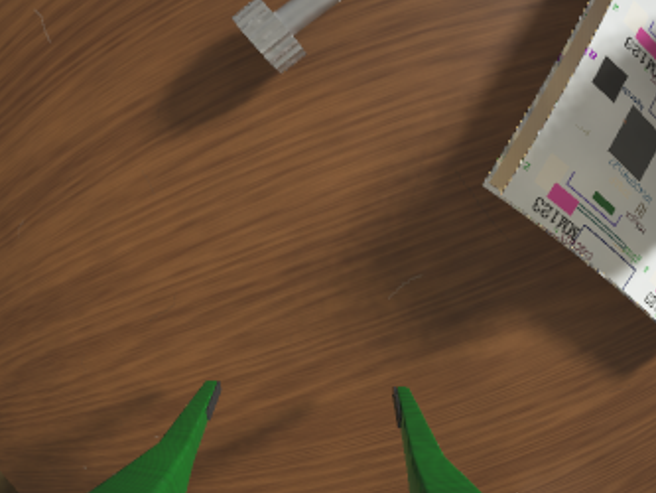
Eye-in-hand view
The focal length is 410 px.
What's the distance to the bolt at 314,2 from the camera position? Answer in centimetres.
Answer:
10.4
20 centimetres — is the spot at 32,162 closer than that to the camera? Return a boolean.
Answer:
true
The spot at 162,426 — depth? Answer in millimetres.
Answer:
174
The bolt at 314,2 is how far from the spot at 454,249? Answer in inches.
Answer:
3.7
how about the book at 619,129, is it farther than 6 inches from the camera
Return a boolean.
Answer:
false
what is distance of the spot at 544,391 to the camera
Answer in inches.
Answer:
6.2
